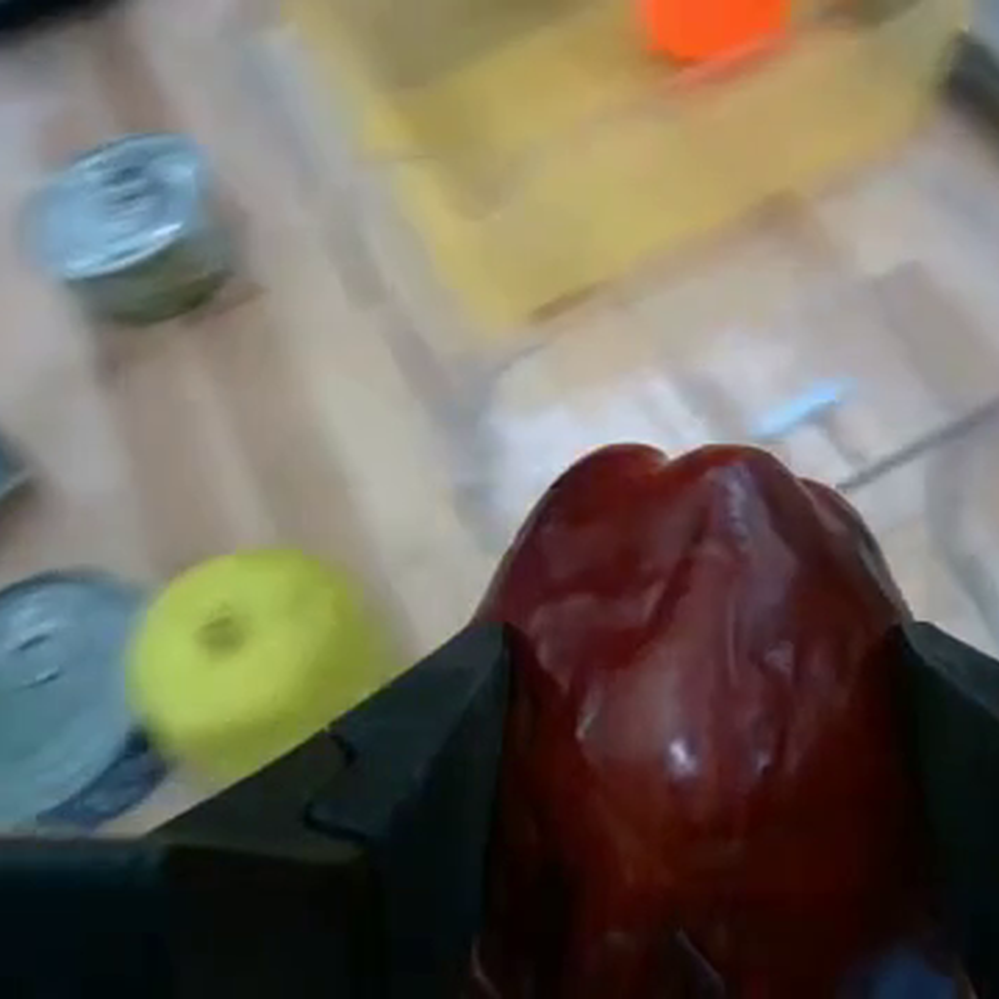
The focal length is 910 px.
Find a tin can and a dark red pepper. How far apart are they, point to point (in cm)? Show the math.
Tin can: at (129, 240), depth ≈ 38.9 cm
Dark red pepper: at (709, 847), depth ≈ 8.2 cm
Difference in the image plane ≈ 26.3 cm
Depth difference = 38.9 - 8.2 = 30.7 cm
Straight-line distance = √(difference in the image plane² + depth difference²) = √(26.3² + 30.7²) = 40.4 cm
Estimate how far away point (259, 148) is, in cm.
45.7
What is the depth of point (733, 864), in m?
0.082
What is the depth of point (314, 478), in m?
0.363
